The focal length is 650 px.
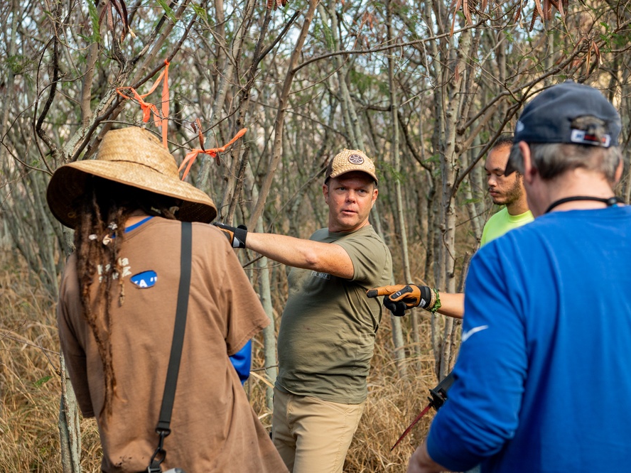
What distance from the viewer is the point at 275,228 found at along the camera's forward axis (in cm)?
724

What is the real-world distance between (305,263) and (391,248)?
20.7ft

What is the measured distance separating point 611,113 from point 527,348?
0.60 meters

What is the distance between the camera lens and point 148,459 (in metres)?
1.93

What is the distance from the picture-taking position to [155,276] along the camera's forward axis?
191 centimetres

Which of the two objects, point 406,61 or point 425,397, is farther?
point 406,61

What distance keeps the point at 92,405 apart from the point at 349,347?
1.27 metres

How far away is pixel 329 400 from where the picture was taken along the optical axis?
2967mm

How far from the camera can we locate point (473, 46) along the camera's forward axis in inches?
162

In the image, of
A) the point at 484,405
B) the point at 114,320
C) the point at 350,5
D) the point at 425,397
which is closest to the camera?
the point at 484,405

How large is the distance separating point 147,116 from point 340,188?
3.44 feet

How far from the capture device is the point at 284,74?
7.35 m

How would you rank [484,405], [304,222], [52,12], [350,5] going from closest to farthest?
1. [484,405]
2. [52,12]
3. [350,5]
4. [304,222]

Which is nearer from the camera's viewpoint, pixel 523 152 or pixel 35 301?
pixel 523 152

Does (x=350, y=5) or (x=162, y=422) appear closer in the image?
(x=162, y=422)

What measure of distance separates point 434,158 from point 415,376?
1.79 m

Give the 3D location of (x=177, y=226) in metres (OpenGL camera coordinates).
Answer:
(-0.42, 0.03, -1.97)

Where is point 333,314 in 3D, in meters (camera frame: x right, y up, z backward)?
(0.09, -0.37, -3.06)

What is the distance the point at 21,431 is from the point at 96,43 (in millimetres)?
3206

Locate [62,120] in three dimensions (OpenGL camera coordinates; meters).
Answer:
(-2.57, 1.18, -6.59)

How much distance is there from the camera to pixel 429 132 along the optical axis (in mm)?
9102

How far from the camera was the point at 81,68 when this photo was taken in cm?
531

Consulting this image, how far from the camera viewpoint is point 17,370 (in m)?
5.82
